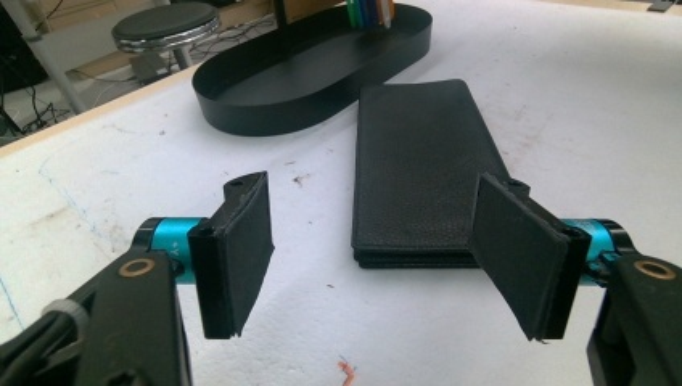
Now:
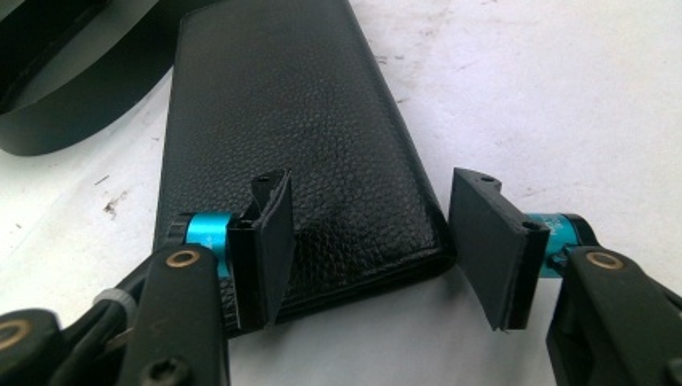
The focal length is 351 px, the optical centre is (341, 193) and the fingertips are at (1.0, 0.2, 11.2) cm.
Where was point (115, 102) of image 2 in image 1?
[296, 120]
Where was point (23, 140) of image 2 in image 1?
[224, 122]
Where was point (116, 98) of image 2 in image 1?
[298, 119]
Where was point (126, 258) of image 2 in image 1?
[311, 210]
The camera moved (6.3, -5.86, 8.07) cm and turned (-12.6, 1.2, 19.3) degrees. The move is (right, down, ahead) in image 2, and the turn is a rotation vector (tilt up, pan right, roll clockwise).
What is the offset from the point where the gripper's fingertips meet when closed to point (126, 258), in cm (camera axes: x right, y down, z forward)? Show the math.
Same point in image 1: (311, 210)
Lens distortion: small
Without the rotation = (311, 210) rotated by (12.6, -1.2, -19.3) degrees = (298, 144)
Disparity in x = 298 - 126 = 172 px
Pixels from centre = 298 - 341 = -43 px
Depth = (focal length × move right - pixels from centre × move ahead) / disparity = (351 × 6.3 - (-43) × 8.07) / 172 = (2211.3 - (-347.01)) / 172 = 2558.31 / 172 = 14.9 cm
Right of the camera = (x - centre x) × depth / focal length = (126 - 341) × 14.9 / 351 = -9.1 cm
Down from the camera = (y - centre y) × depth / focal length = (258 - 193) × 14.9 / 351 = 2.8 cm
Offset = (right, down, depth) - fingertips = (-9.1, 2.8, 14.9) - (1.0, 0.2, 11.2) = (-10.1, 2.6, 3.7) cm
If I closed now, would that point be between the fingertips? no
